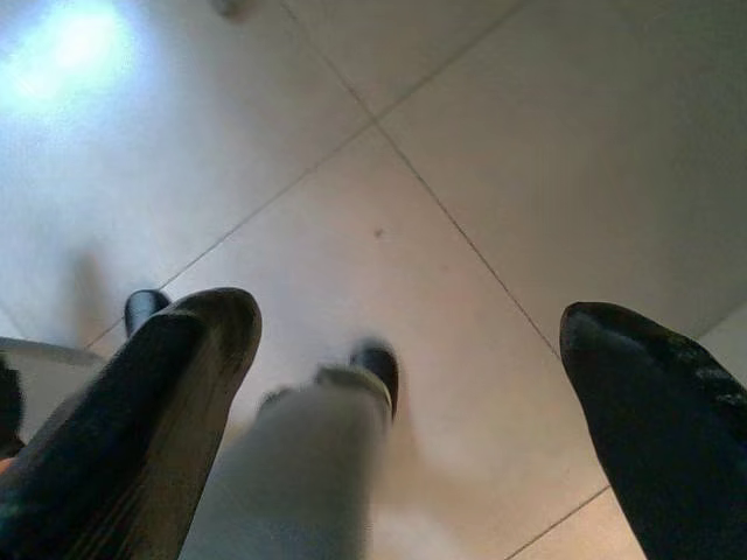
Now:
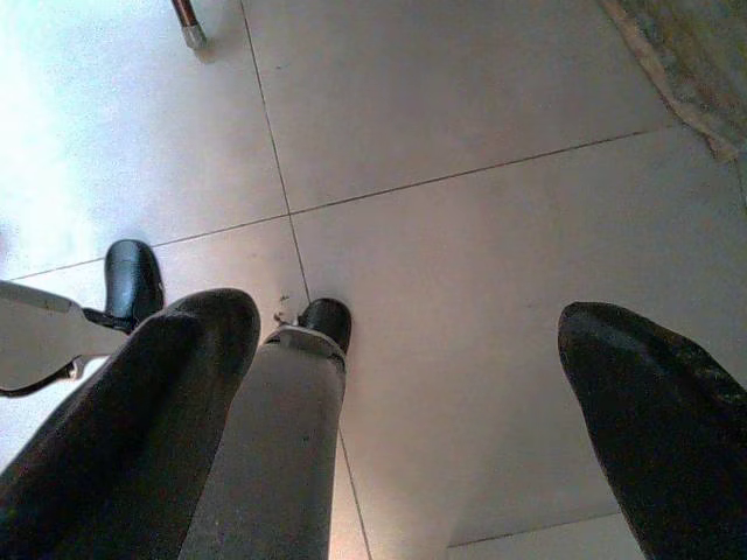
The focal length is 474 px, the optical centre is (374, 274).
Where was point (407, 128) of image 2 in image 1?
out of view
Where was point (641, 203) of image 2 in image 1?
out of view
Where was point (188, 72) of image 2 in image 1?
[229, 40]
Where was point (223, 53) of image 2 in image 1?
[252, 9]
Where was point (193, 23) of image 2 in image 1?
out of view
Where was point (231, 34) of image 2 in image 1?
out of view
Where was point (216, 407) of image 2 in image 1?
on the gripper
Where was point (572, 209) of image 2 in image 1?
out of view
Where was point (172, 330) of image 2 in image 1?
on the gripper
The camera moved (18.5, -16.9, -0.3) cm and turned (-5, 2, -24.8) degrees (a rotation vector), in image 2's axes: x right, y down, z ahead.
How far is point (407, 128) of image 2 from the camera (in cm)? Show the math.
Same point in image 1: out of view, so can't triangulate
Depth by eye: about 60.6 cm
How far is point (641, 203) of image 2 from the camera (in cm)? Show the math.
Same point in image 1: out of view, so can't triangulate
Depth by eye: about 61.6 cm
